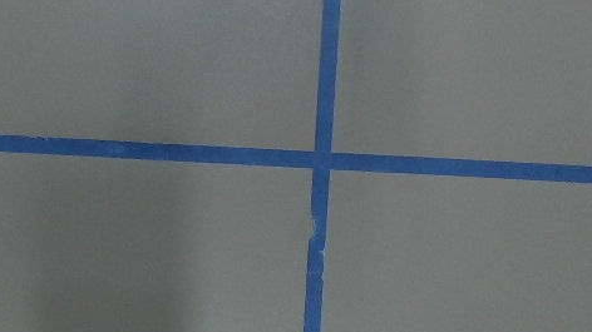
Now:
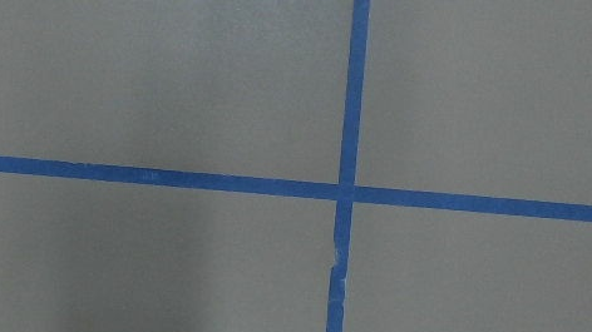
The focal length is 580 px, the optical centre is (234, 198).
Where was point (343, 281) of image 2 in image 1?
[321, 252]
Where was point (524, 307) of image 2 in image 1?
[511, 274]
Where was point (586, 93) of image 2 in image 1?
[574, 47]
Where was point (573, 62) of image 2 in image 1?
[561, 14]
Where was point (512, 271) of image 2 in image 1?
[498, 237]
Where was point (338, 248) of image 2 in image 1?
[315, 219]
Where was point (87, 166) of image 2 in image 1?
[49, 139]
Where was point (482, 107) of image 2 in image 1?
[464, 65]
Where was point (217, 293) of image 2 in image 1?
[191, 269]
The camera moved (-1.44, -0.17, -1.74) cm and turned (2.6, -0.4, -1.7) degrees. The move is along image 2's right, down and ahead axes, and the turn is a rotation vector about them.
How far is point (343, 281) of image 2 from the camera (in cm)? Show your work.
Same point in image 1: (321, 252)
Lens distortion: small
Corrected for the turn = (321, 252) rotated by (-2.6, 0.4, 1.7) degrees = (324, 281)
Disparity in x = 324 - 343 = -19 px
Pixels from centre = 324 - 234 = 90 px
Depth = (focal length · move right - pixels from centre · move ahead) / disparity = (580 · (-1.44) - 90 · (-1.74)) / (-19) = (-835.2 - (-156.6)) / (-19) = -678.6 / (-19) = 35.7 cm
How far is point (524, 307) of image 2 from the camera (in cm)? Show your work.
Same point in image 1: (511, 274)
Lens distortion: small
Corrected for the turn = (511, 274) rotated by (-2.6, 0.4, 1.7) degrees = (515, 310)
Disparity in x = 515 - 524 = -9 px, too small to triangulate
Depth by eye ≈ 35.4 cm
